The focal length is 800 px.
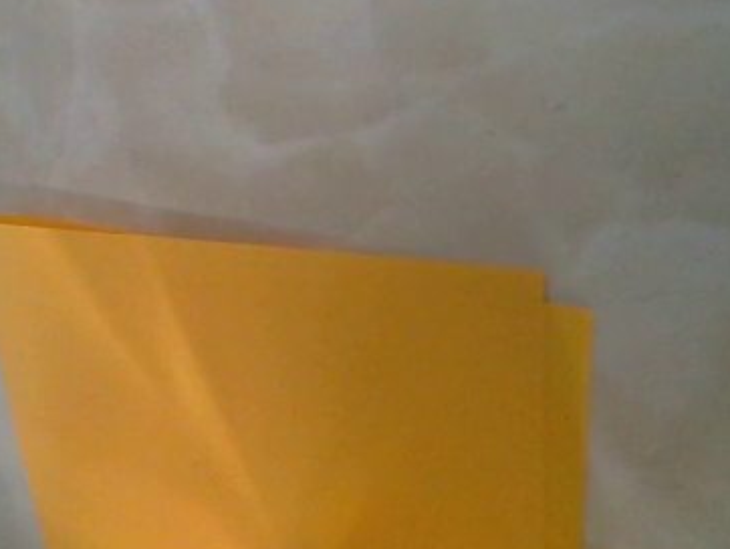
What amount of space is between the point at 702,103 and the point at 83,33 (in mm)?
72

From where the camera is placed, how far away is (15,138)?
11.2cm

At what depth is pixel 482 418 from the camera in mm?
71

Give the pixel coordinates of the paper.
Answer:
(305,410)

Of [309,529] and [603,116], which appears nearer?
[603,116]

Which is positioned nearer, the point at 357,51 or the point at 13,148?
the point at 357,51

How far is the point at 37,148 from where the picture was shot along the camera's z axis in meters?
0.109

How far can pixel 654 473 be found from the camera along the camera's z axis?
63 mm

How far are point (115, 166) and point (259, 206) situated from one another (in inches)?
1.02

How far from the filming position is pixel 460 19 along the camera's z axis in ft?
0.208

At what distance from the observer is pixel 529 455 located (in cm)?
6.9

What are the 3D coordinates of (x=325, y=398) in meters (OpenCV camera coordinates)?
(-0.004, 0.013, 0.083)

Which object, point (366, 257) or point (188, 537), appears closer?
point (366, 257)

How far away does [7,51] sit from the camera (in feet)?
0.353

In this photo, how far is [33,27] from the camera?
0.102 metres

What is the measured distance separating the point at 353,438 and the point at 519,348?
0.076 feet

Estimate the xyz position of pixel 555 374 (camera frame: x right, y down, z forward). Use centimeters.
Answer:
(1.5, 0.8, 6.6)

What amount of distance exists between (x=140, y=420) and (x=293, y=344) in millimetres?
36
